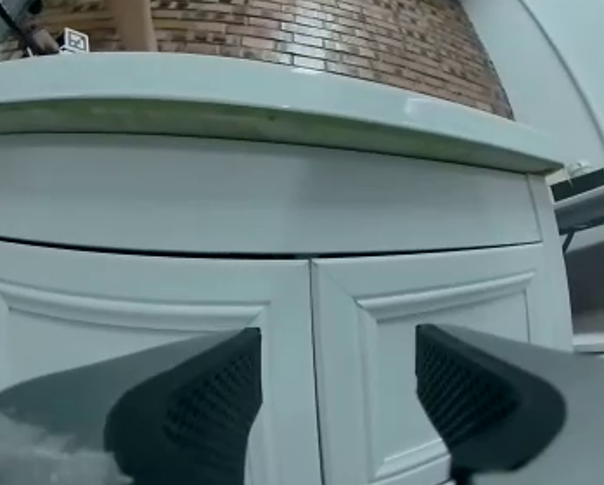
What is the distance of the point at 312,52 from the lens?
0.793 metres

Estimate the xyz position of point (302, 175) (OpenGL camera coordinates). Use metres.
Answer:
(0.000, 0.052, -0.200)

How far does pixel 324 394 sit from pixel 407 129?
0.700 feet

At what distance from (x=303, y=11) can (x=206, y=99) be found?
3.542ft

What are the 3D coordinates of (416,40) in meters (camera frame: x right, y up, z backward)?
(0.537, 0.951, -0.934)

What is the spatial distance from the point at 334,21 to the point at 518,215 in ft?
3.547

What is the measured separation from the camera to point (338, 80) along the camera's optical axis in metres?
0.175

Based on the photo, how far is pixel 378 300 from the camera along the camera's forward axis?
0.652 feet

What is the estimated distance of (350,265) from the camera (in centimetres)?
19.7

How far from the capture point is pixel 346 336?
0.192 meters

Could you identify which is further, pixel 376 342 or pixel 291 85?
pixel 376 342

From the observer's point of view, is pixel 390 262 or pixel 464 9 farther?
pixel 464 9

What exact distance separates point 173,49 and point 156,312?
36.01 inches

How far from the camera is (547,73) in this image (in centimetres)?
77.7

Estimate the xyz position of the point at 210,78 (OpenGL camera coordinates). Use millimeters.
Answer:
(-66, 109, -153)

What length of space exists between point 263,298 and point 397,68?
1.097 m

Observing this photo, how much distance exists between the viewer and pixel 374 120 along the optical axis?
0.580ft

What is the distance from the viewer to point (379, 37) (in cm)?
88.3

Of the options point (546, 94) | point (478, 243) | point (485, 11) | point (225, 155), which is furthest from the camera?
point (485, 11)

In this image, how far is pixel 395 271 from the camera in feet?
0.669

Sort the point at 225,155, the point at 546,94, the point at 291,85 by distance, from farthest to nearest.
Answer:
the point at 546,94 > the point at 225,155 > the point at 291,85

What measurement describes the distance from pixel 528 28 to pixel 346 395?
5.912 feet

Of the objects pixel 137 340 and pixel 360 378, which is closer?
pixel 137 340
